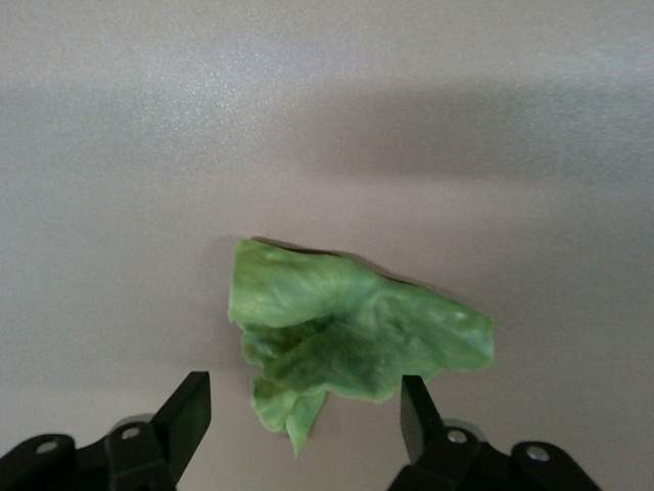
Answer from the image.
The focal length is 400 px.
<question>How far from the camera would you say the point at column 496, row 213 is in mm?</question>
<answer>From where the picture was taken, the point at column 496, row 213 is about 156 mm away.</answer>
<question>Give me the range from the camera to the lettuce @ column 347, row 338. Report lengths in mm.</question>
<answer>In this image, the depth of the lettuce @ column 347, row 338 is roughly 169 mm.</answer>
